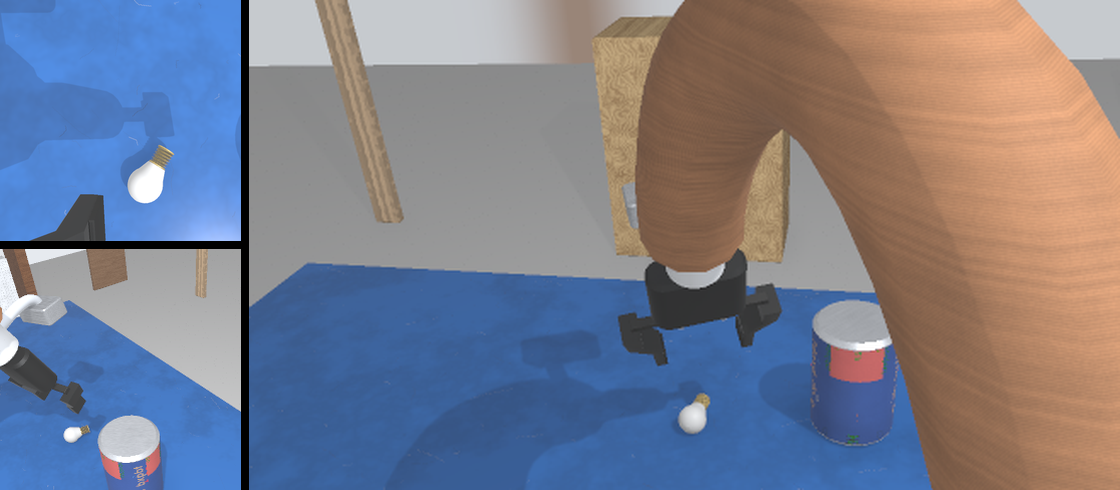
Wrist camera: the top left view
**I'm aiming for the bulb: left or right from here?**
left

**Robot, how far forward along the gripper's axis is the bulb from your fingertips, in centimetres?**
7.1

